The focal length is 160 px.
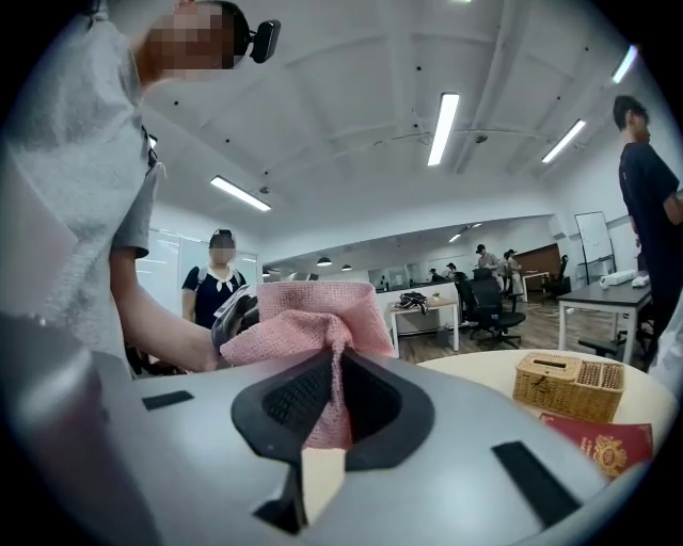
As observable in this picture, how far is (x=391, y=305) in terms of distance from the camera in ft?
10.062

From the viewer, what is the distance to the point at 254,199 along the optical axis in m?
2.491

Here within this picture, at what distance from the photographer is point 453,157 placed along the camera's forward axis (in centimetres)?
257.3

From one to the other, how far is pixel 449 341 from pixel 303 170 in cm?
425.7

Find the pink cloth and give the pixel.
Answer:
(311, 321)

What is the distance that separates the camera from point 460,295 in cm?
246.9

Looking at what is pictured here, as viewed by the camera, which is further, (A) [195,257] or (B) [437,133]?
(A) [195,257]

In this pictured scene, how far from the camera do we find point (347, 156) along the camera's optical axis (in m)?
2.798

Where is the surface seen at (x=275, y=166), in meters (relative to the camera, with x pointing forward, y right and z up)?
(2.814, -1.327, 2.125)

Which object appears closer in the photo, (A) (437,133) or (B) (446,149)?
(A) (437,133)

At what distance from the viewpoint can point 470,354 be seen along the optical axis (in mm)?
593

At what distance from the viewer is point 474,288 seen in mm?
1989

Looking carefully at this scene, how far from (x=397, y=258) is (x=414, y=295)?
283.5 centimetres

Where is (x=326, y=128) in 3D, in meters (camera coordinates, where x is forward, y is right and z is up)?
(2.203, -0.255, 2.430)

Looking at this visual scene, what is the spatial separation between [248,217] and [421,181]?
4.380 metres

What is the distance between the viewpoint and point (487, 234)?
4159 millimetres

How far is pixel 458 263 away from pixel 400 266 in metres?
1.916

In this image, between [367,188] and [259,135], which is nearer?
[259,135]
